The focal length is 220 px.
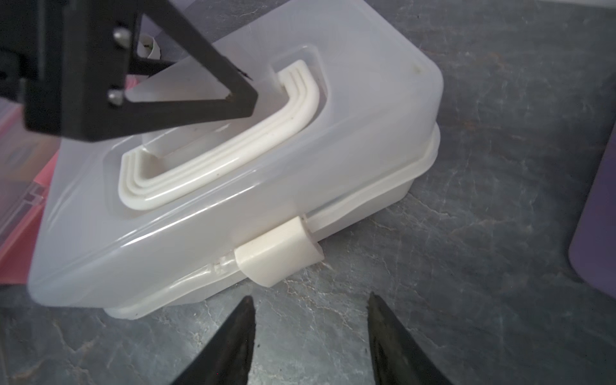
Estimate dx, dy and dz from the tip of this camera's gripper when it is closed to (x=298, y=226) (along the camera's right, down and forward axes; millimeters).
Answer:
(-6, -29, 37)

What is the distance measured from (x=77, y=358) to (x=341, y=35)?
0.385 metres

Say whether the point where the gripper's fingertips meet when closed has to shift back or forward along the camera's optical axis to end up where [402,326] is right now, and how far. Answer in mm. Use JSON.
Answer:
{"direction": "back", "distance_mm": 18}

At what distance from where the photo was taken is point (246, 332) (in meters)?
0.083

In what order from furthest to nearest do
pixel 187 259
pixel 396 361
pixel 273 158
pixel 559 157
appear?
1. pixel 559 157
2. pixel 187 259
3. pixel 273 158
4. pixel 396 361

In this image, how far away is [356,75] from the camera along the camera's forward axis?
119 millimetres

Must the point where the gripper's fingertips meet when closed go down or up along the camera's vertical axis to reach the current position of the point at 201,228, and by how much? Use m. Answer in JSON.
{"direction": "up", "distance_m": 0.031}

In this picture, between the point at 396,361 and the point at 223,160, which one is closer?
the point at 396,361

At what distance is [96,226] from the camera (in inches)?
4.69

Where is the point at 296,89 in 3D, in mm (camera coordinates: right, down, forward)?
(-6, -52, 120)

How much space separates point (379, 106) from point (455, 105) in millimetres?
190

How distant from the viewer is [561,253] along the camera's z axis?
0.168m

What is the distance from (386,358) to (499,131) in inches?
9.49

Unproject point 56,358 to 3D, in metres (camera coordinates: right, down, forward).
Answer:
(-0.276, 0.174, 0.237)

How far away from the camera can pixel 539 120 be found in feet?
0.693

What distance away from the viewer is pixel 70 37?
7.0 centimetres

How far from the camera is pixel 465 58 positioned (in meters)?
0.262

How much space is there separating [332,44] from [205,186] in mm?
110

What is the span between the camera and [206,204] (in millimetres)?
108

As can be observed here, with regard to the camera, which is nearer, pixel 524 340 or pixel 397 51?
pixel 397 51

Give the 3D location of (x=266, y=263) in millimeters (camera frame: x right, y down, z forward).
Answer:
(-27, 44, 138)

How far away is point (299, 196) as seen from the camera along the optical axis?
12.4 centimetres

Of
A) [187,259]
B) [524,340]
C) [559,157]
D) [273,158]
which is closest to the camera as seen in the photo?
[273,158]

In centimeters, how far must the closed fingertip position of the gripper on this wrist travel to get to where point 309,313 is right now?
11.2

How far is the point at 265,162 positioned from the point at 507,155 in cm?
23.4

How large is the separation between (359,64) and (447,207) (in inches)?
5.96

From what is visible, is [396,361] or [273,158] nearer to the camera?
[396,361]
